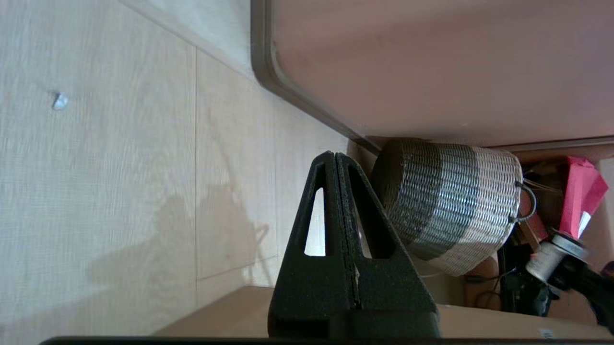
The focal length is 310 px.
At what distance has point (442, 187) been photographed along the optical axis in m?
0.780

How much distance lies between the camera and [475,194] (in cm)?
77.3
